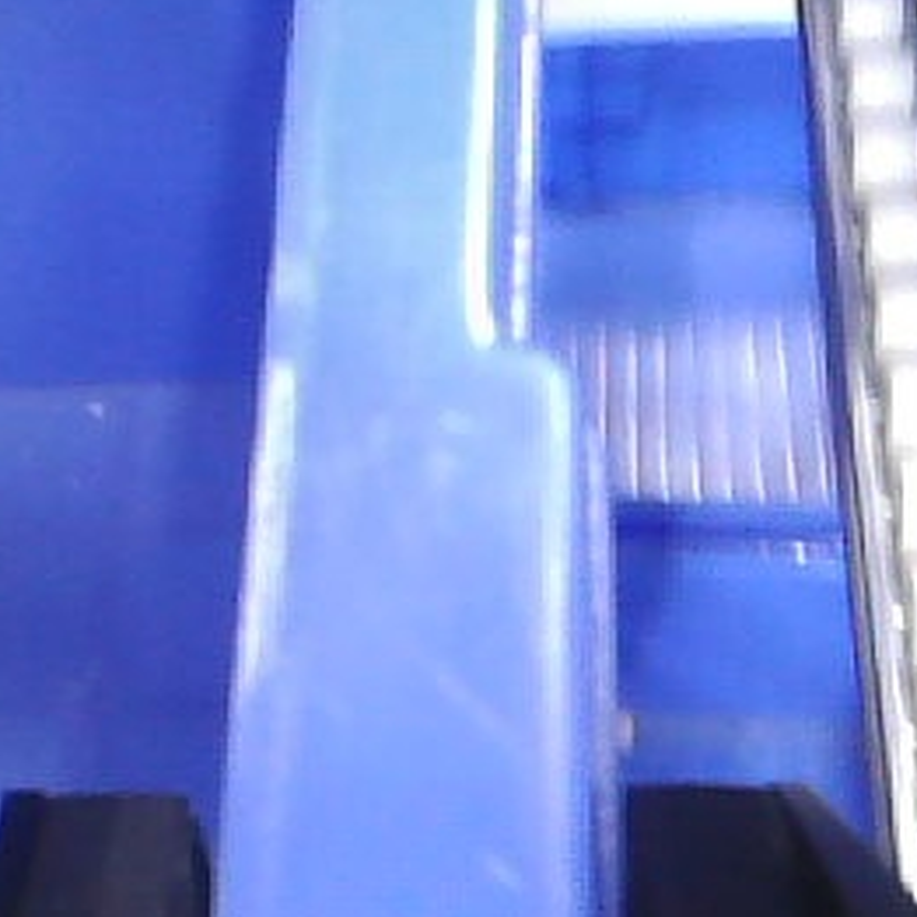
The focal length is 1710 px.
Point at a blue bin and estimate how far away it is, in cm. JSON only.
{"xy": [400, 453], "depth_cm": 10.9}
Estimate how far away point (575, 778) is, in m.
0.095
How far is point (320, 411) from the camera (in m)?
0.111
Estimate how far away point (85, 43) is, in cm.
25.1
